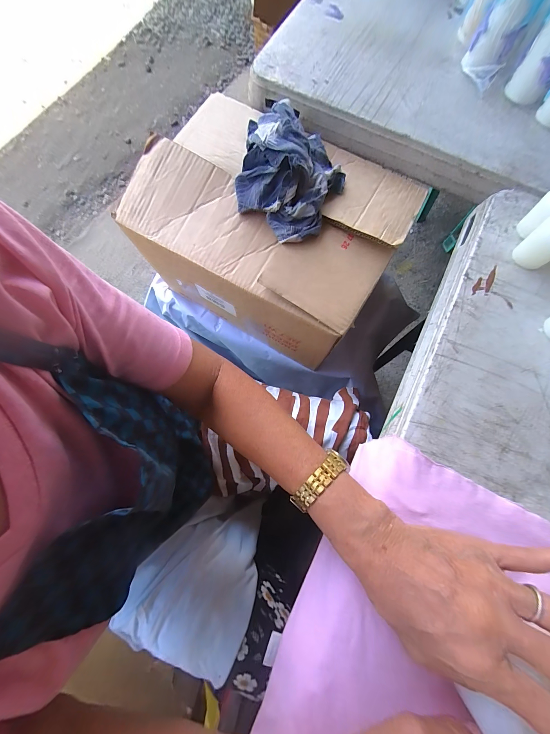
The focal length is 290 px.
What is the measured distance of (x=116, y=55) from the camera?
1.850 meters

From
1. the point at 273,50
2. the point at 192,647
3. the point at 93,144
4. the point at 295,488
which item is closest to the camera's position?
the point at 295,488

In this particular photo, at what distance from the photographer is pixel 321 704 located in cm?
20.5

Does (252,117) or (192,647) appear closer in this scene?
(192,647)

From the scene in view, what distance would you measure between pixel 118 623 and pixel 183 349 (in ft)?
1.210

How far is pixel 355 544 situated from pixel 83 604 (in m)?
0.182

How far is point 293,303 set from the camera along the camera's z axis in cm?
36.1

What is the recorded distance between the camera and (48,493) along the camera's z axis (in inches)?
6.09

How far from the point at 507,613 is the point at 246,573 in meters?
0.312

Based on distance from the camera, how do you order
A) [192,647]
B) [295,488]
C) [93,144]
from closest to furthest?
1. [295,488]
2. [192,647]
3. [93,144]

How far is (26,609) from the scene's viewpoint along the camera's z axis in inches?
5.86

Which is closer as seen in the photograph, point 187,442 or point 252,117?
point 187,442

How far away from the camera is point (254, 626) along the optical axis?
34.9cm

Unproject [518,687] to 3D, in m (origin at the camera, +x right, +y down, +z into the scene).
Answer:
(0.127, 0.166, 0.148)

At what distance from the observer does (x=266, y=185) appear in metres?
0.368

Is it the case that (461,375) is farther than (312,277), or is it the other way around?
(312,277)

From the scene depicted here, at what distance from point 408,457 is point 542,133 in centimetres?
49.6

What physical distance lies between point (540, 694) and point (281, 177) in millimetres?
471

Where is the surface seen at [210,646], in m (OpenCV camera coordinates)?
(-0.076, 0.329, 0.336)

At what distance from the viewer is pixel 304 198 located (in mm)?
364

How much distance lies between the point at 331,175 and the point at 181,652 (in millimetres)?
630

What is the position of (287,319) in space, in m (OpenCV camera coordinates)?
(0.018, -0.067, 0.399)

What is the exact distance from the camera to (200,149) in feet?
1.484
